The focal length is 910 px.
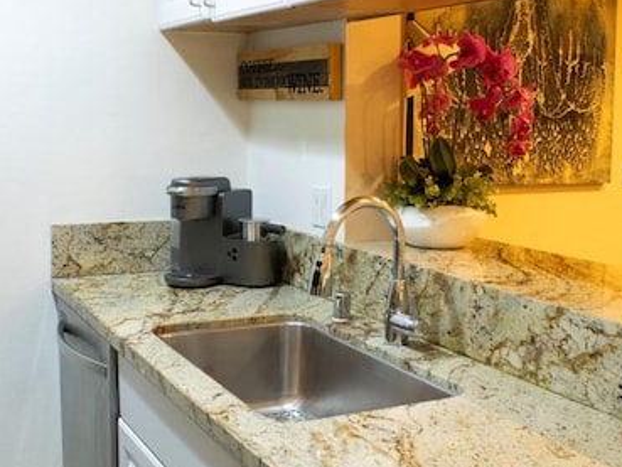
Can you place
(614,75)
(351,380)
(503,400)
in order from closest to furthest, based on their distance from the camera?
(503,400) → (351,380) → (614,75)

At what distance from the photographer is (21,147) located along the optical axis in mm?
2636

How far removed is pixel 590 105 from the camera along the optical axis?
309 centimetres

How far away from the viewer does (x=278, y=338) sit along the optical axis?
2.25 meters

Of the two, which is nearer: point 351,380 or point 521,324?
point 521,324

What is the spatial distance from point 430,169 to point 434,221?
14 centimetres

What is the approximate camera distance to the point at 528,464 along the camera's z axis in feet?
4.36

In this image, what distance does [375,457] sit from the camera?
1.36 metres

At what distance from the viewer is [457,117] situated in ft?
8.66

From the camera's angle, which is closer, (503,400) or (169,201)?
(503,400)

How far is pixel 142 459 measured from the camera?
202cm

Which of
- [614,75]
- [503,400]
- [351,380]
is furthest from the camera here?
[614,75]

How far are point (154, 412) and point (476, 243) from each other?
92 centimetres

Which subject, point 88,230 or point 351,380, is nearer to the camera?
point 351,380

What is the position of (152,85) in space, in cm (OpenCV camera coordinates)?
(-49, -46, 279)

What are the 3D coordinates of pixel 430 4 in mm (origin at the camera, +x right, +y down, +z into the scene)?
(268, -515, 2030)

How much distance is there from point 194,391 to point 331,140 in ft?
3.15

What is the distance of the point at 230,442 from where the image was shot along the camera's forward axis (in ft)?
4.79

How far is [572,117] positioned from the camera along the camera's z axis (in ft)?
10.0

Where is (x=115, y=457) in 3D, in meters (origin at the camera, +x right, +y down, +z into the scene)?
(-0.48, 0.55, 2.22)

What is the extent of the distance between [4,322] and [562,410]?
1.77 metres

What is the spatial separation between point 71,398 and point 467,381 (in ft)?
4.41

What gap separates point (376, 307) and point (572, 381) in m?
0.65
